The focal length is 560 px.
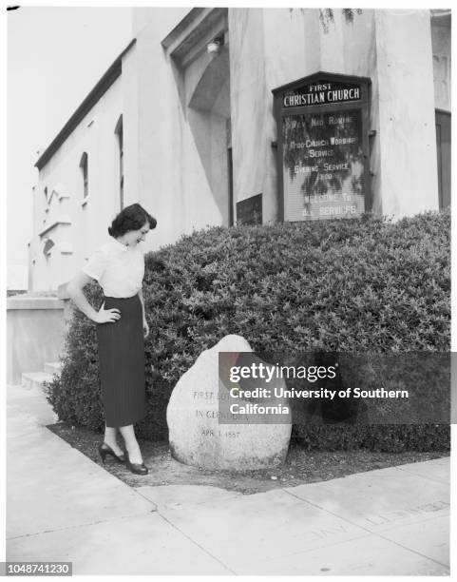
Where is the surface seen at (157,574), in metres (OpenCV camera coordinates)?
(-0.30, 1.21, 2.41)

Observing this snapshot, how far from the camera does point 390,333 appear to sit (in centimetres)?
381

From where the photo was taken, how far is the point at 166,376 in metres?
4.26

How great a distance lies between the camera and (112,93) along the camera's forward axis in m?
10.6

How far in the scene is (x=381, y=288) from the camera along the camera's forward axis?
13.0 feet

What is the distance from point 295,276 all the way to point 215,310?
0.65 meters

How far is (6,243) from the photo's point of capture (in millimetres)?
2541

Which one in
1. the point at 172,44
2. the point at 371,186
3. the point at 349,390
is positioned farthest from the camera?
the point at 172,44

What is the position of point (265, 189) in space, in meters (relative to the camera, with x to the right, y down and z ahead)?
(0.47, -1.28, 7.12)

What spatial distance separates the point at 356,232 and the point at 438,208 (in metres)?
2.52

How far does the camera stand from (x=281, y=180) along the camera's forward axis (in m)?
6.79

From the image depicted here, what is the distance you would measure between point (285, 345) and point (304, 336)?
151mm

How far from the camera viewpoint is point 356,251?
4.15 meters

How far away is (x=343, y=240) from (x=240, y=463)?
190 cm

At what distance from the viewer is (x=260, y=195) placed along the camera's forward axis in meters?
7.23

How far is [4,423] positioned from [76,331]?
2.43 meters

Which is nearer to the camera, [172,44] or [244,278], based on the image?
[244,278]

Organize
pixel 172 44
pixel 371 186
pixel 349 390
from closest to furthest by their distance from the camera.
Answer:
pixel 349 390, pixel 371 186, pixel 172 44

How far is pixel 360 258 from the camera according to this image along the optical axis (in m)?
4.07

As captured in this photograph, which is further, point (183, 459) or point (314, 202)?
point (314, 202)

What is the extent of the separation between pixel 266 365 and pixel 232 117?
5001 millimetres

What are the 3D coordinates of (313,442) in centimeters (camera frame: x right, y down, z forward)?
(62, 111, 411)

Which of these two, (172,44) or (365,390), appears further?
(172,44)
